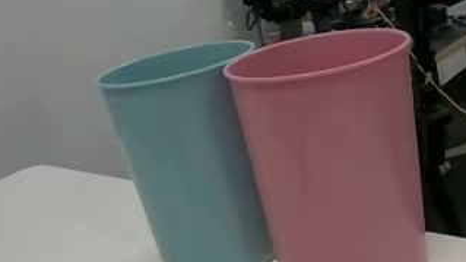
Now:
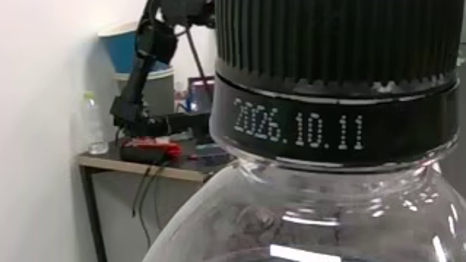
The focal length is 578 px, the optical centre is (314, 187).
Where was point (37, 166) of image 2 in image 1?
hidden
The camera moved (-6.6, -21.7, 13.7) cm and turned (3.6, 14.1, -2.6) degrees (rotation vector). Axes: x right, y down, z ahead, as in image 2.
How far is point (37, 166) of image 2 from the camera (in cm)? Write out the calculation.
Match in image 1: hidden, so can't triangulate
Depth ≈ 171.0 cm
